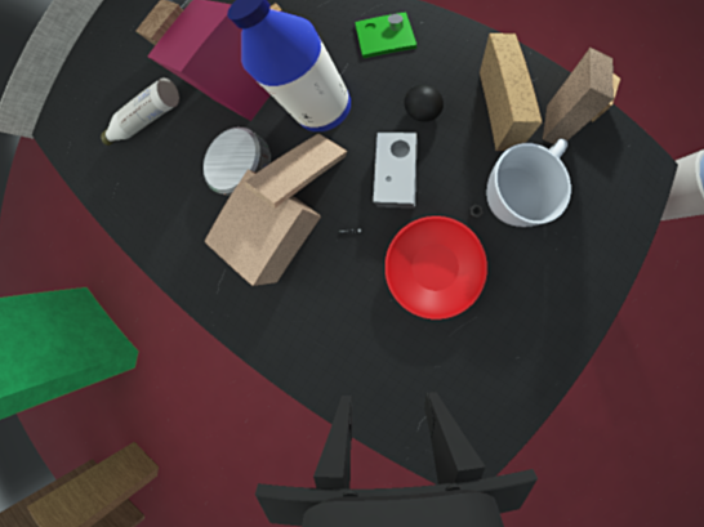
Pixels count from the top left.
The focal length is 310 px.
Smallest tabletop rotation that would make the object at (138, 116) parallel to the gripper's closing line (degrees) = 10
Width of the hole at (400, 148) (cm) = 2
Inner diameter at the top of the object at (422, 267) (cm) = 10
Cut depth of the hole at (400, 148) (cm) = 2
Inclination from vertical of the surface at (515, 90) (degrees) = 89
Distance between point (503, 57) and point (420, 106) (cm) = 10
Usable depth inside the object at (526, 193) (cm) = 6
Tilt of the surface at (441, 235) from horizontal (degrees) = 38
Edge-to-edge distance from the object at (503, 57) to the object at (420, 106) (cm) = 5
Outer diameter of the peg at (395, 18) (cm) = 2
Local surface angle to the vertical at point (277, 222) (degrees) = 90
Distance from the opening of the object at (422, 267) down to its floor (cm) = 2
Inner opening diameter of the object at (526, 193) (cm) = 7
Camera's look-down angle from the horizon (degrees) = 77
